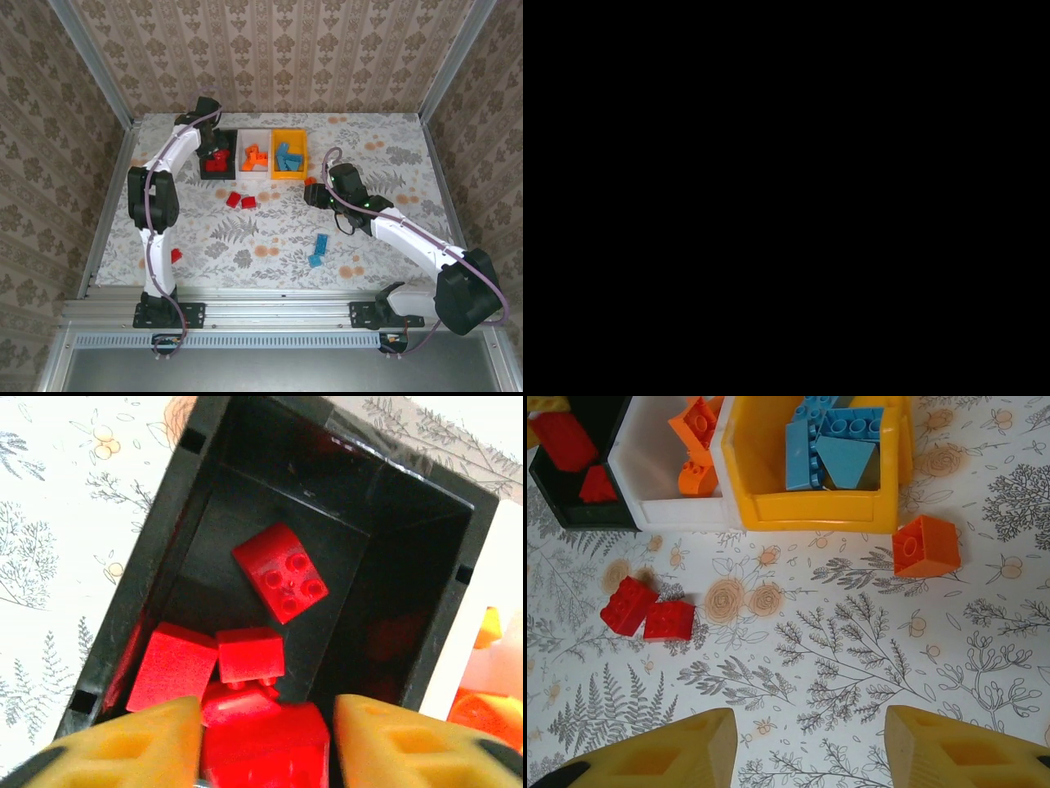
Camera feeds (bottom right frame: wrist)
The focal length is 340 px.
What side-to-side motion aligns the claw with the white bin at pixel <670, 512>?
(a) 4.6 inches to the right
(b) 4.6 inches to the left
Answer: (b) 4.6 inches to the left
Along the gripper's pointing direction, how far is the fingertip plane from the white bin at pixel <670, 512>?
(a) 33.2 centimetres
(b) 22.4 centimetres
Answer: (b) 22.4 centimetres
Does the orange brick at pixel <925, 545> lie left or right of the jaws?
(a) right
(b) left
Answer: (a) right
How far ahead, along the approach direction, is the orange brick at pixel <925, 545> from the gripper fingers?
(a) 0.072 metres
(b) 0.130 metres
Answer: (b) 0.130 metres
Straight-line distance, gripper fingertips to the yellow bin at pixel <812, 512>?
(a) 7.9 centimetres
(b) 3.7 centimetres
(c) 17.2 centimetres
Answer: (c) 17.2 centimetres
